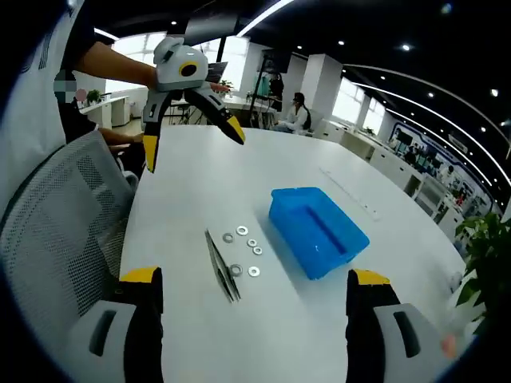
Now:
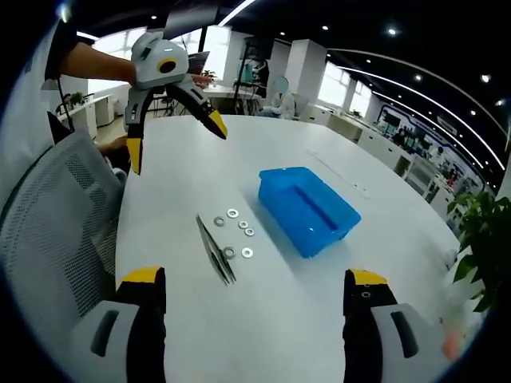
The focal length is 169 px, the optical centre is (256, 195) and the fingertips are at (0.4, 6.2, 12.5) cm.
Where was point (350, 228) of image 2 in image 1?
[359, 252]
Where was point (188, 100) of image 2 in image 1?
[206, 106]
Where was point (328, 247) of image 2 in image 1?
[335, 270]
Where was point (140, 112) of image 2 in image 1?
[158, 112]
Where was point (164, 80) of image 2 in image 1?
[184, 84]
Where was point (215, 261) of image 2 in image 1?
[222, 278]
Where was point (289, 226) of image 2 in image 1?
[298, 247]
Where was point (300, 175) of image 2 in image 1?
[312, 196]
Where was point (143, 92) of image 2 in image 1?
[162, 93]
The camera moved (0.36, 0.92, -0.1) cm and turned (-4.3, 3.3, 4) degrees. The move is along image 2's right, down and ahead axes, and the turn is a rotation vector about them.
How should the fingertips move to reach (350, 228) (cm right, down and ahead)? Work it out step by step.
Same point in image 1: (359, 252)
Lens distortion: too large to triangulate
Estimated depth: about 22.7 cm
Right of the camera: about 14.4 cm
Down from the camera: about 5.1 cm
Offset = (right, down, depth) - fingertips = (14.4, 5.1, 22.7) - (0.4, 6.2, 12.5) = (14.0, -1.1, 10.2) cm
Between the fingers? no
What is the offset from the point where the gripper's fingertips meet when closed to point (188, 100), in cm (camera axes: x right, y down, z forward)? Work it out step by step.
Same point in image 1: (206, 106)
Lens distortion: too large to triangulate
Estimated depth: about 21.8 cm
Right of the camera: about -10.7 cm
Down from the camera: about -14.7 cm
Offset = (right, down, depth) - fingertips = (-10.7, -14.7, 21.8) - (0.4, 6.2, 12.5) = (-11.1, -20.9, 9.3) cm
Between the fingers? no
